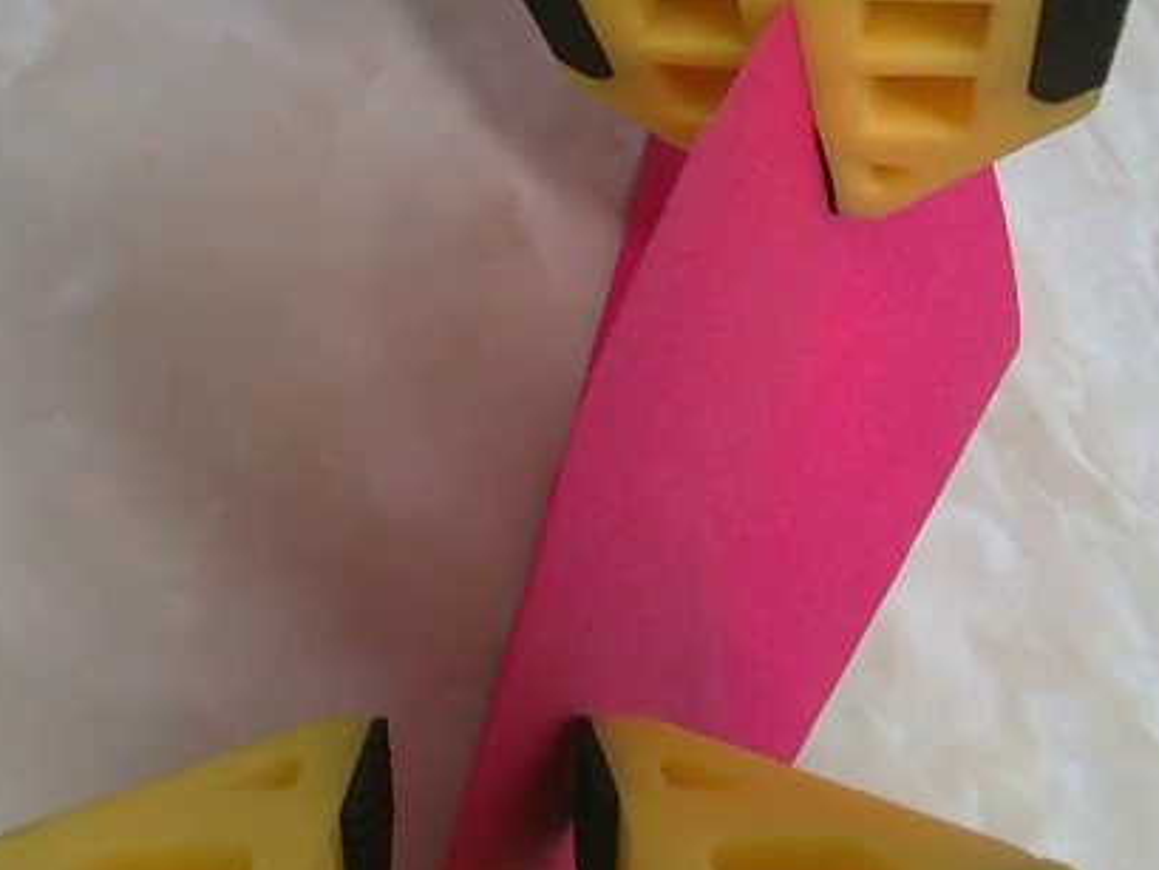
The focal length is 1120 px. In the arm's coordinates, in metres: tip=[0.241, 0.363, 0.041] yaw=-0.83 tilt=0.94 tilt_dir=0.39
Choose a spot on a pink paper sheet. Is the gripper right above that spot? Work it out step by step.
Pink paper sheet: at (797, 364)
Going straight down, the gripper lands at: (486, 770)
Gap right in the image ≈ 0.037 m
Gap up in the image ≈ 0.042 m
Image right, in the arm's axes = (cos(yaw), sin(yaw)) = (cos(-0.83), sin(-0.83)) = (0.675, -0.738)
Image up, in the arm's axes = (-sin(yaw), cos(yaw)) = (0.738, 0.675)
Move = gap right * image right + gap up * image up = 0.037 * (0.675, -0.738) + 0.042 * (0.738, 0.675) = (0.056, 0.001) m
New position = tip + move = (0.241, 0.363) + (0.056, 0.001) = (0.297, 0.364) m
Distance to move = sqrt(0.056^2 + 0.001^2) = 0.056 m
Lined up (within 0.02 m)? 0.056 >= 0.02, so no
